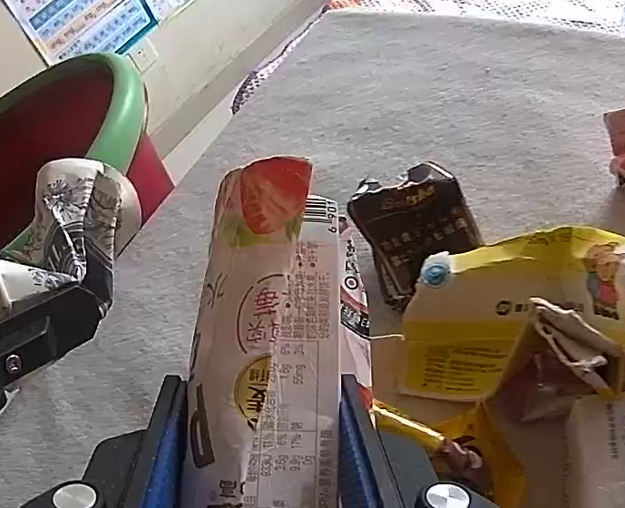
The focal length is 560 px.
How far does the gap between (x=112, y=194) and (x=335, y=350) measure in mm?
111

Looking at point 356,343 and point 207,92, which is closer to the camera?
point 356,343

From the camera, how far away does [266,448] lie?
3.91 inches

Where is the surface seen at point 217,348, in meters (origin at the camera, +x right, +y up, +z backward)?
(-0.018, -0.019, -0.107)

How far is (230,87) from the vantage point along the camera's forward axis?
196.9 cm

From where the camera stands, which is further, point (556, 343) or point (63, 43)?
point (63, 43)

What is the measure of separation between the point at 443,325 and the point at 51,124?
37.2 centimetres

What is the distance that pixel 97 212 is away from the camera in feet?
0.590

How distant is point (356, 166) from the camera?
1.008ft

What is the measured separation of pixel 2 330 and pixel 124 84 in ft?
0.726

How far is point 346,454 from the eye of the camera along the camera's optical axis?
3.82 inches

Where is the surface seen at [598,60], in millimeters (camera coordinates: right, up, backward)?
(184, 122, -308)

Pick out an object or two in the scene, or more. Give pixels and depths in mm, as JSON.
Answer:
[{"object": "flattened white strawberry-print milk carton", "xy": [259, 373], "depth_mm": 105}]

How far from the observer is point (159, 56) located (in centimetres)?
168.6

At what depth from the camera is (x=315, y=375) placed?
0.355ft

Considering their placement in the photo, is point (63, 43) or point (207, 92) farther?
point (207, 92)

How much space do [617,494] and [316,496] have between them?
0.102 metres

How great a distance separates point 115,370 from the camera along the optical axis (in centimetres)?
26.5
